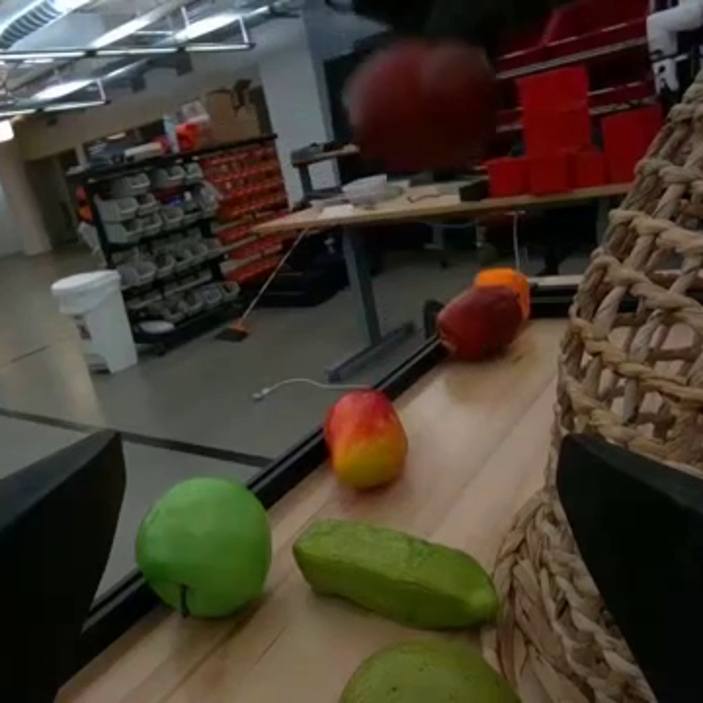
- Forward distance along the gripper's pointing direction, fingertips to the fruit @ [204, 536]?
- 21.0 cm
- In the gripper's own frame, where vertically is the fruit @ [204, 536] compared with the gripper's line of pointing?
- Down by 16.6 cm
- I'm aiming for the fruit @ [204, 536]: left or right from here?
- Left
